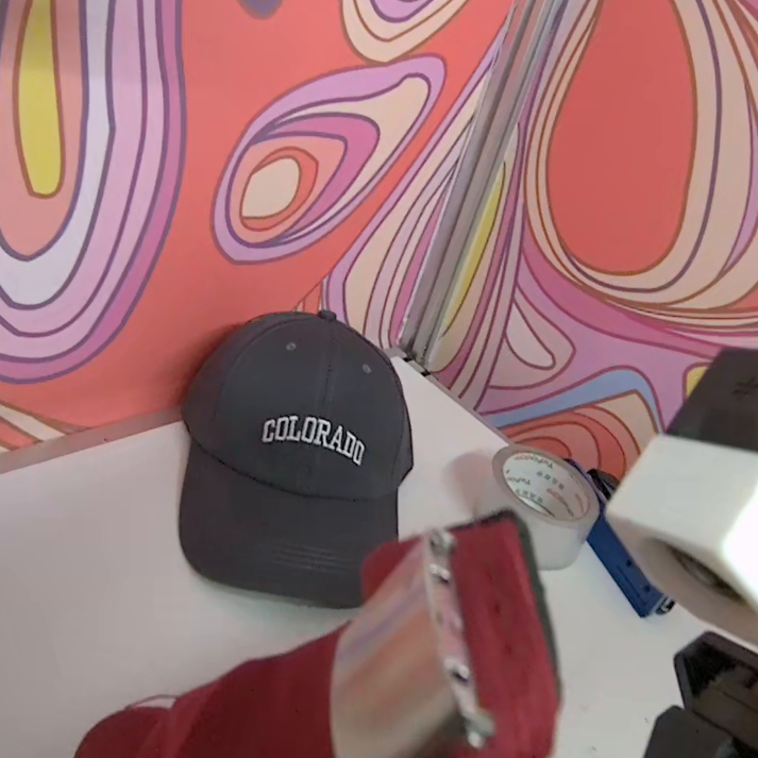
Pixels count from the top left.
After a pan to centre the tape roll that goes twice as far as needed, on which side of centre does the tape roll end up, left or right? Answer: left
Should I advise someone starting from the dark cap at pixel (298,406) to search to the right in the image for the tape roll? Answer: yes
